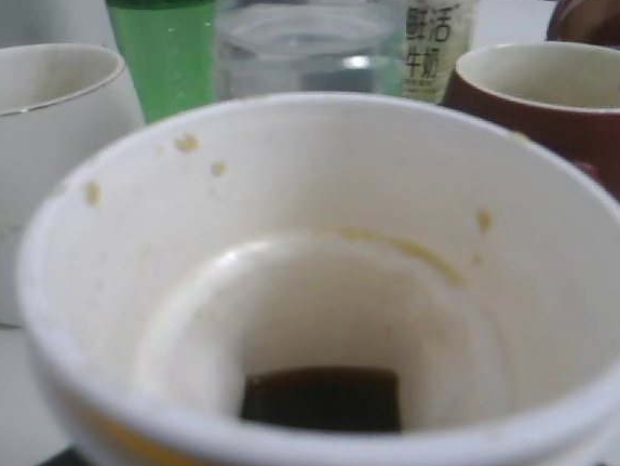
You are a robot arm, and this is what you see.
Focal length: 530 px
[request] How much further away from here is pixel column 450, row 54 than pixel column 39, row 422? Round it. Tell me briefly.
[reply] Close to 10 cm.
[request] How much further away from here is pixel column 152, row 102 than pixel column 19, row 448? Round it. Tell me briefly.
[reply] Close to 11 cm.
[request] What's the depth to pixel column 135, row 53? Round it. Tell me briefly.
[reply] 26 cm.
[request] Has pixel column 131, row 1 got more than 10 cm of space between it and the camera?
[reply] Yes
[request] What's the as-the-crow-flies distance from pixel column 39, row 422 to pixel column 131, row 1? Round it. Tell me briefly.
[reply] Close to 19 cm.
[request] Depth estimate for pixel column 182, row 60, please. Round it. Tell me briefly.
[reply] It's 27 cm away.
